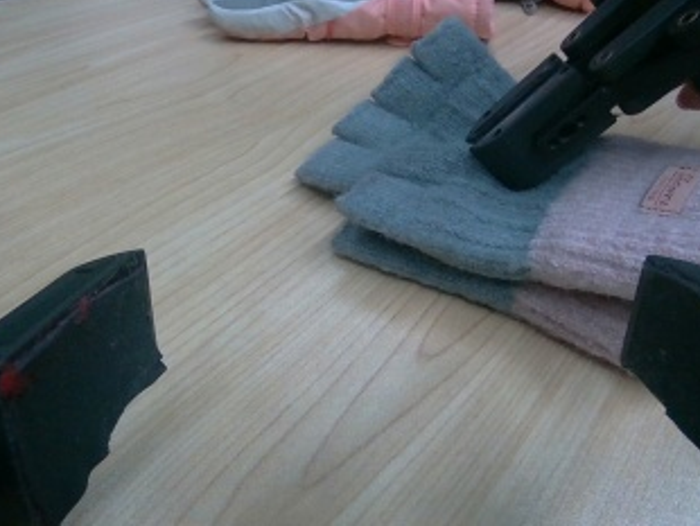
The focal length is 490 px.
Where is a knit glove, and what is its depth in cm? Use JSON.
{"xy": [258, 12], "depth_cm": 31.3}
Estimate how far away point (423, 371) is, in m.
0.144
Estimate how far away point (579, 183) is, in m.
0.162
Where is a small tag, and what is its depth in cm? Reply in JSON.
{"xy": [671, 193], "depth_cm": 14.5}
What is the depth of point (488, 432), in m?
0.130
